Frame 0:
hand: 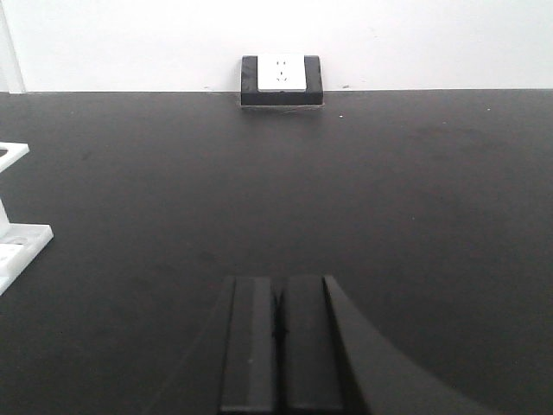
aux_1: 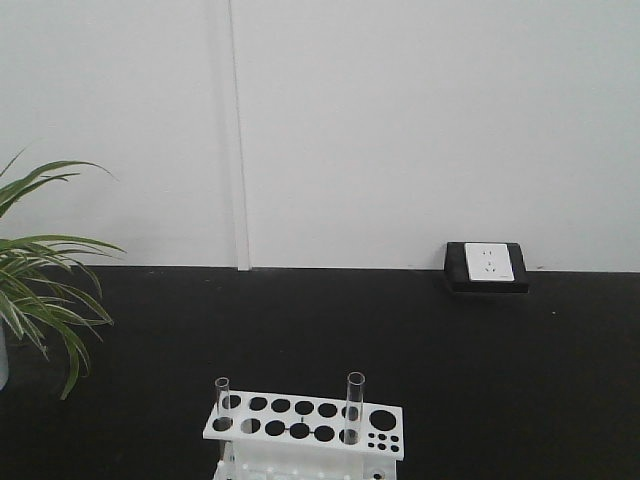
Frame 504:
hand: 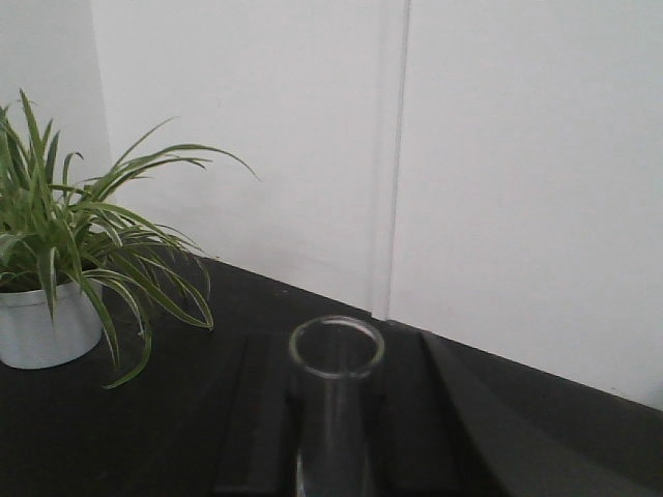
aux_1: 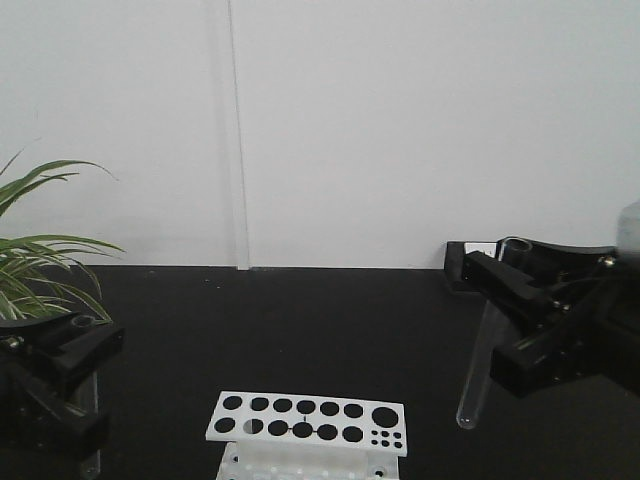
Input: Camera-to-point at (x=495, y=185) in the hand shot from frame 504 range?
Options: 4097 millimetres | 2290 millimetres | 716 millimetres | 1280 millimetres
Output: 716 millimetres
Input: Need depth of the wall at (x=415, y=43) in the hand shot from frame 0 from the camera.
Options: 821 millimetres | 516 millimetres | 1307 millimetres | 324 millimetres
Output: 821 millimetres
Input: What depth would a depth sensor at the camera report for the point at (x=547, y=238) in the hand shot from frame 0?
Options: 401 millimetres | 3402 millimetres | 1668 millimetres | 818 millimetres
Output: 401 millimetres
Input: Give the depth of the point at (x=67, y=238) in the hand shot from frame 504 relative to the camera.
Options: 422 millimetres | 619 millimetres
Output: 619 millimetres
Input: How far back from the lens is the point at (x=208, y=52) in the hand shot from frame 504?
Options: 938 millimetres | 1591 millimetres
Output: 938 millimetres
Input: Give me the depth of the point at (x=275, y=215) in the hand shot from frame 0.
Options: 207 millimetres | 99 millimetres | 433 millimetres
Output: 433 millimetres
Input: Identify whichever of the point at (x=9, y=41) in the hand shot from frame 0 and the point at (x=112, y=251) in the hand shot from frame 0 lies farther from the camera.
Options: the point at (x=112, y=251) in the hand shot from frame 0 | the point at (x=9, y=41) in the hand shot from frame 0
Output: the point at (x=9, y=41) in the hand shot from frame 0
